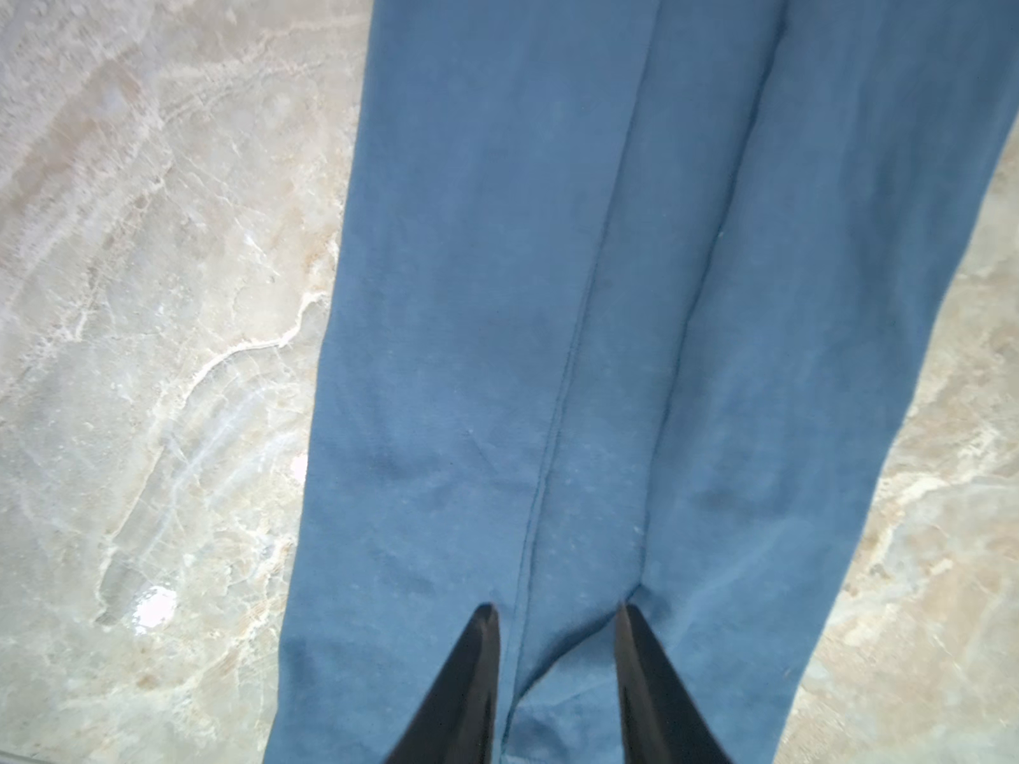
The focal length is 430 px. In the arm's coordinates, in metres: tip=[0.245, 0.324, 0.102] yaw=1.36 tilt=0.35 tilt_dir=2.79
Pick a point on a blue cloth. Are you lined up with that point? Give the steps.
Blue cloth: at (664, 200)
Spot straight below the gripper: (561, 482)
Error right in the picture ≈ 0.040 m
Error up in the picture ≈ 0.108 m
Picture right, in the arm's axes = (cos(yaw), sin(yaw)) = (cos(1.36), sin(1.36)) = (0.209, 0.978)
Picture up, in the arm's axes = (-sin(yaw), cos(yaw)) = (-0.978, 0.209)
Move = error right × picture right + error up × picture up = 0.040 × (0.209, 0.978) + 0.108 × (-0.978, 0.209) = (-0.097, 0.062) m
Goal = tip + move = (0.245, 0.324) + (-0.097, 0.062) = (0.148, 0.386) m
Length of the move = √((-0.097)² + 0.062²) = 0.115 m
Lined up (within 0.02 m)? 0.115 ≥ 0.02, so no
